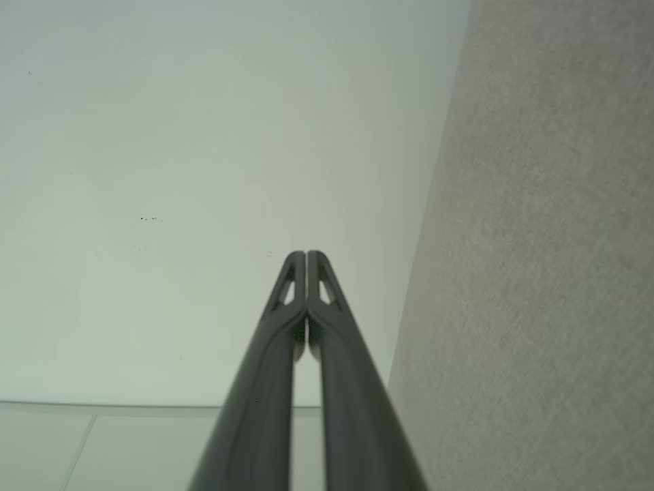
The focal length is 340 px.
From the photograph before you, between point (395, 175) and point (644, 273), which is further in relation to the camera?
point (395, 175)

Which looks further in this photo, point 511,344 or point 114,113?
point 114,113

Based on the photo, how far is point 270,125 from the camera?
560mm

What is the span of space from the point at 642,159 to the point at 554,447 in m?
0.152

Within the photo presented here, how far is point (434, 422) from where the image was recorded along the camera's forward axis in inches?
13.37

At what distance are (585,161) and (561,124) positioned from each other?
0.089ft

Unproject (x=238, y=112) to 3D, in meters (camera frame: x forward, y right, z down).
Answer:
(0.546, -0.148, -0.224)

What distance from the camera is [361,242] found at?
2.284 ft

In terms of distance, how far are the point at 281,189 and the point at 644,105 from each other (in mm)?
536

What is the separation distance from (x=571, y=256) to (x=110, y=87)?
0.638 m

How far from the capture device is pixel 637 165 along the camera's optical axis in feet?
0.454

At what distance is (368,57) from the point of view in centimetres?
51.4

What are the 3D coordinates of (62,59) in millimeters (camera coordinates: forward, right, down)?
(468, -409, -288)

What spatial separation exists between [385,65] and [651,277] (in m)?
0.488

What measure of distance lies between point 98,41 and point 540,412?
682 millimetres

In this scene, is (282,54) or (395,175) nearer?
(282,54)

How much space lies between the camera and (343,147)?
0.589 meters

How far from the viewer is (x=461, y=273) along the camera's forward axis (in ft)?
0.938

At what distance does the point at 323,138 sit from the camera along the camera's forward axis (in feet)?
1.894

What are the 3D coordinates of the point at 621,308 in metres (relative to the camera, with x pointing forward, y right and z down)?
(0.147, 0.126, 0.027)

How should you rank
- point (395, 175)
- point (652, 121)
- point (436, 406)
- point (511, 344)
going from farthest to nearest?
1. point (395, 175)
2. point (436, 406)
3. point (511, 344)
4. point (652, 121)

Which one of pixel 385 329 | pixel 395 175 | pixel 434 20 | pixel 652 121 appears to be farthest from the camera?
pixel 385 329

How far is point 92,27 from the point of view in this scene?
458 mm
